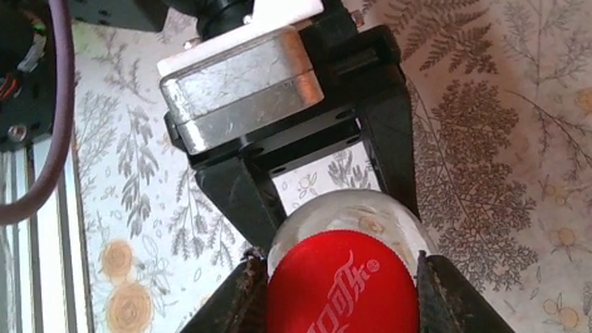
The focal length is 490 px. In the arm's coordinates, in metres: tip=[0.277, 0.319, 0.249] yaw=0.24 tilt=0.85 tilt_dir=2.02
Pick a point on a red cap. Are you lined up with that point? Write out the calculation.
Red cap: at (341, 322)
Spot straight below the gripper: (340, 282)
Offset right in the picture ≈ 0.001 m
Offset up in the picture ≈ -0.007 m
Picture right, in the arm's axes = (cos(yaw), sin(yaw)) = (cos(0.24), sin(0.24)) = (0.971, 0.238)
Picture up, in the arm's axes = (-sin(yaw), cos(yaw)) = (-0.238, 0.971)
Move = offset right × picture right + offset up × picture up = 0.001 × (0.971, 0.238) + (-0.007) × (-0.238, 0.971) = (0.003, -0.007) m
Goal = tip + move = (0.277, 0.319) + (0.003, -0.007) = (0.280, 0.312) m
Distance to move = √(0.003² + (-0.007)²) = 0.008 m
Lined up (within 0.02 m)? 0.008 < 0.02, so yes
